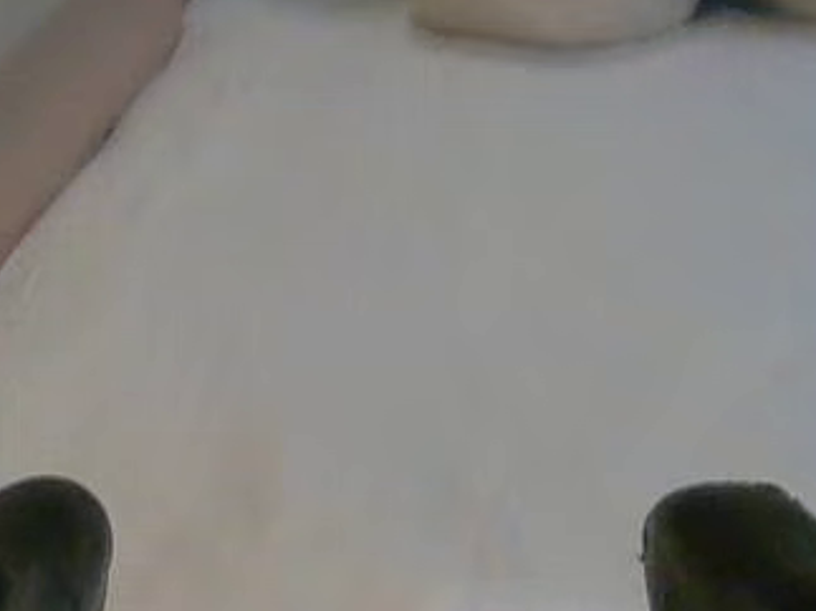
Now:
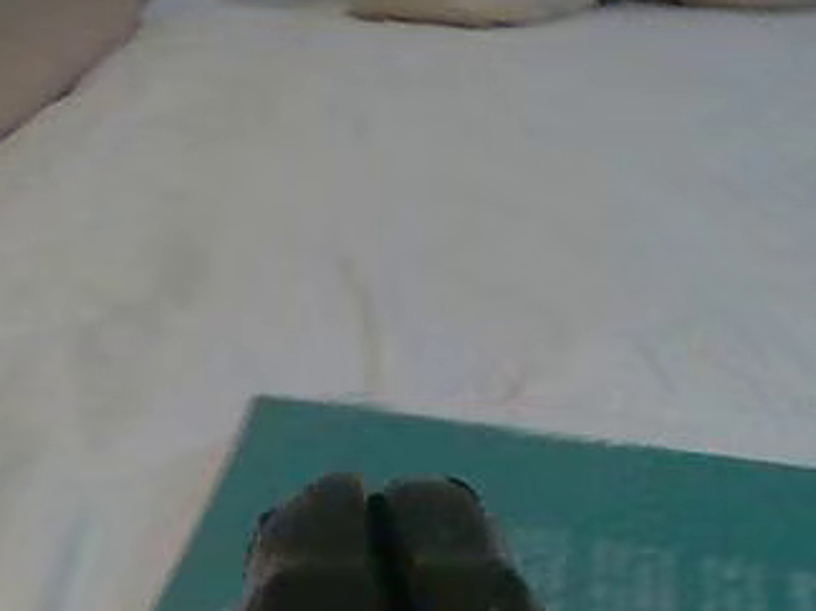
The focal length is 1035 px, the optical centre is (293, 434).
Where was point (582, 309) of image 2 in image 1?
hidden
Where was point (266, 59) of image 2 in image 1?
[327, 104]
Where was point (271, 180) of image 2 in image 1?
[345, 318]
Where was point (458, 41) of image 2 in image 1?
[543, 80]
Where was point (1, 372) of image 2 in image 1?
out of view
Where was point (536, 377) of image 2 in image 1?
out of view
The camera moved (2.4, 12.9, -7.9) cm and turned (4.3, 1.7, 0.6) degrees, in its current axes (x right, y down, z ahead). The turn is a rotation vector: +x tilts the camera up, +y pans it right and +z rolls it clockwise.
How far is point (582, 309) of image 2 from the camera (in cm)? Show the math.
Match in image 1: hidden, so can't triangulate
Depth by eye ≈ 43.0 cm
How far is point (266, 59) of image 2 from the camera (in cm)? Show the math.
Match in image 1: (327, 104)
Lens distortion: small
Corrected for the turn = (327, 104) rotated by (-4.3, -1.7, -0.6) degrees = (293, 188)
Parallax in y = 188 - 59 = 129 px
Pixels from centre = 188 - 434 = -246 px
Depth = (focal length · move down - pixels from centre · move ahead) / parallax = (1035 · 12.9 - (-246) · (-7.9)) / 129 = (13351.5 - 1943.4) / 129 = 11408.1 / 129 = 88.4 cm
